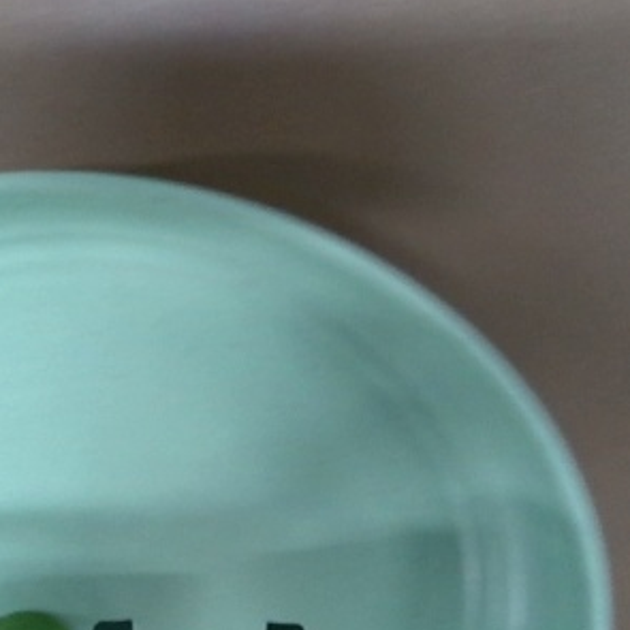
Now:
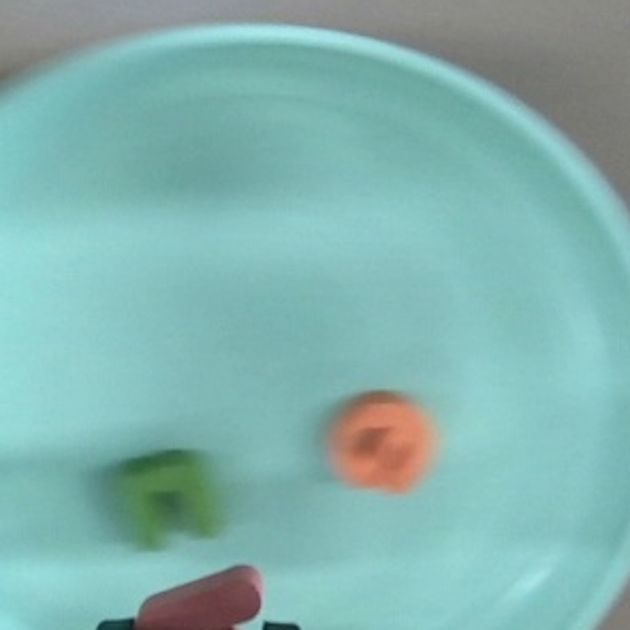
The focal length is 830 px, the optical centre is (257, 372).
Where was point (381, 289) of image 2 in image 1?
[270, 454]
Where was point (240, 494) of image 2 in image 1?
out of view
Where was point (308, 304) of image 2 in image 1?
[183, 466]
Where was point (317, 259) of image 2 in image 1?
[191, 417]
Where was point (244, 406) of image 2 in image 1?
[113, 573]
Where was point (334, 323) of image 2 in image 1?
[215, 489]
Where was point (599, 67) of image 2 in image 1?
[541, 205]
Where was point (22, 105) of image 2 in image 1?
out of view
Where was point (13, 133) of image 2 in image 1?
out of view
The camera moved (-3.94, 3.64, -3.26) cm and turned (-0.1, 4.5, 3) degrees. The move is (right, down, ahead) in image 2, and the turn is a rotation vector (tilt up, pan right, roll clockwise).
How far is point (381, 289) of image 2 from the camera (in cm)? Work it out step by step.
Same point in image 1: (270, 454)
Lens distortion: small
Without the rotation = (270, 454) rotated by (0.1, -4.5, -3) degrees = (209, 454)
Disparity in x = 209 - 381 = -172 px
Pixels from centre = 209 - 257 = -48 px
Depth = (focal length * move right - pixels from centre * move ahead) / disparity = (830 * (-3.94) - (-48) * (-3.26)) / (-172) = (-3270.2 - 156.48) / (-172) = -3426.68 / (-172) = 19.9 cm
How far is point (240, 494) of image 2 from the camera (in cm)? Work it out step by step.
Same point in image 1: out of view, so can't triangulate
Depth by eye ~ 21.7 cm
